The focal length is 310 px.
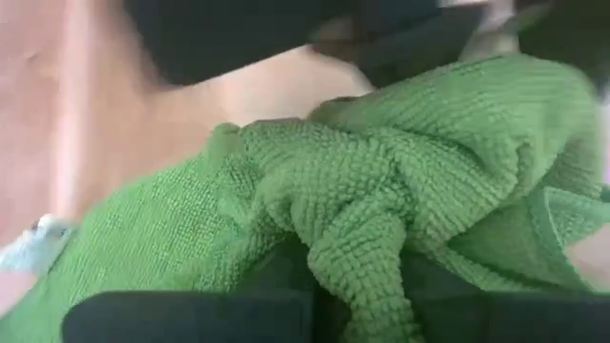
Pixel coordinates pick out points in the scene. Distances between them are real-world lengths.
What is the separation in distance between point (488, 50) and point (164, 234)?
144 millimetres

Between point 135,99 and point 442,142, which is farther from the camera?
point 135,99

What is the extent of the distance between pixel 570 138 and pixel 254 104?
0.120 metres

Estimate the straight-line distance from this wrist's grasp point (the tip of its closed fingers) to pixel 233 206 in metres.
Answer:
0.039

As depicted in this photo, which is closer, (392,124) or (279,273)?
(279,273)

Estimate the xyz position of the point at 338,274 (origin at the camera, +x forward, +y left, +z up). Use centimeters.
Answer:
(6.7, -0.7, -2.2)

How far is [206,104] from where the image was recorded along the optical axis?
0.487ft

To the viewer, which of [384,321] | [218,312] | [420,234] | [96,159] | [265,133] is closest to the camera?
[218,312]

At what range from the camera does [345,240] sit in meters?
0.072

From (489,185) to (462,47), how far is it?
64 mm

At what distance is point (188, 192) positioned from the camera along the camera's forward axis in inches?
4.95

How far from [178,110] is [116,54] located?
0.055 metres

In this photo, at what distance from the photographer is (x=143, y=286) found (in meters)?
0.121

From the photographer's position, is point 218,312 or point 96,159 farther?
point 96,159

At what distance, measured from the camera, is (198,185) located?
0.408 feet

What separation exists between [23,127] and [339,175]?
16.2cm

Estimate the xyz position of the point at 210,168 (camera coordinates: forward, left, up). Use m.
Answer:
(0.122, 0.038, 0.002)

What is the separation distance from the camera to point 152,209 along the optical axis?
128 millimetres

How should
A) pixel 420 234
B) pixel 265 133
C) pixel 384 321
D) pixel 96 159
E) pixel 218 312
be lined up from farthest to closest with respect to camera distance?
1. pixel 96 159
2. pixel 265 133
3. pixel 420 234
4. pixel 384 321
5. pixel 218 312

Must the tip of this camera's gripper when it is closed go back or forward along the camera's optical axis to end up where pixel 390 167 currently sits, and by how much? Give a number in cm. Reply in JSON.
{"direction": "back", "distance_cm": 2.6}

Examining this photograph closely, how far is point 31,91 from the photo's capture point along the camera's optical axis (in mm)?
157

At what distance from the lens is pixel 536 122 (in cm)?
8.6

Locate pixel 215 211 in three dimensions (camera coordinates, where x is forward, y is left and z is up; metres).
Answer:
(0.122, 0.036, -0.015)

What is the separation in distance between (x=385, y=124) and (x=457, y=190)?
0.029 metres

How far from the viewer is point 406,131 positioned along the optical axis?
90mm

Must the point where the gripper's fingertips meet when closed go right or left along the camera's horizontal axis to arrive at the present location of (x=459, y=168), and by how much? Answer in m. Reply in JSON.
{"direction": "right", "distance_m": 0.031}

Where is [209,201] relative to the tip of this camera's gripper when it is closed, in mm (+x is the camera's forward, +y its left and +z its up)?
(14, 49, 7)
